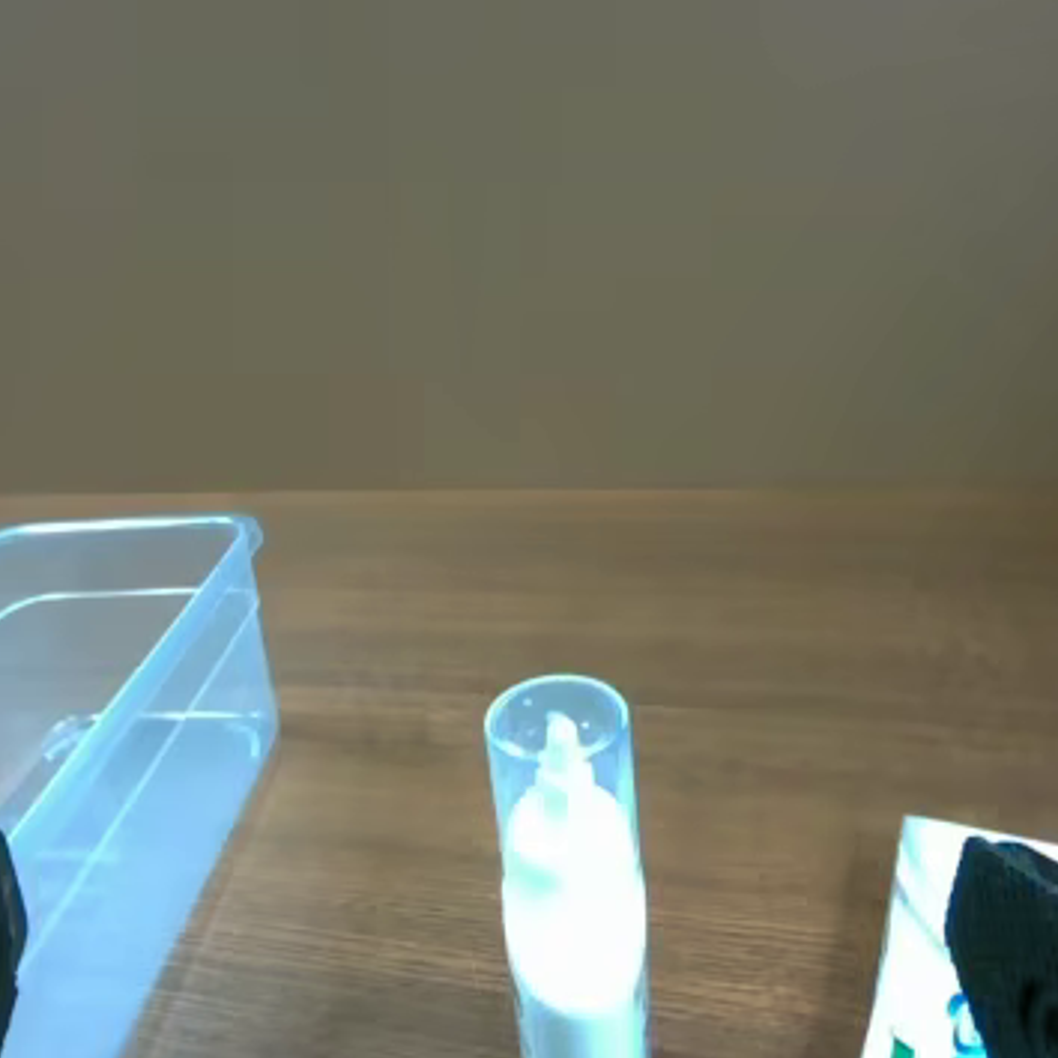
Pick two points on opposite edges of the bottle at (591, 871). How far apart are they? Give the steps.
Real span ≈ 2.9 cm
Opposite edges: (502, 879), (642, 867)
Span in the image = √((642 - 502)² + (879 - 867)²) = 141 px
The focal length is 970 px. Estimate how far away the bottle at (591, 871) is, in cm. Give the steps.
Distance = focal length × real span / span in the image = 970 × 2.9 / 141 = 20.0 cm
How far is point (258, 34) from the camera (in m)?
0.54
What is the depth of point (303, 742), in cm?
41.8
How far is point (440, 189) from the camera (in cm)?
55.6
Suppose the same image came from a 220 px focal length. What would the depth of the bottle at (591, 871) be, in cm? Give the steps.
Distance = focal length × real span / span in the image = 220 × 2.9 / 141 = 4.5 cm
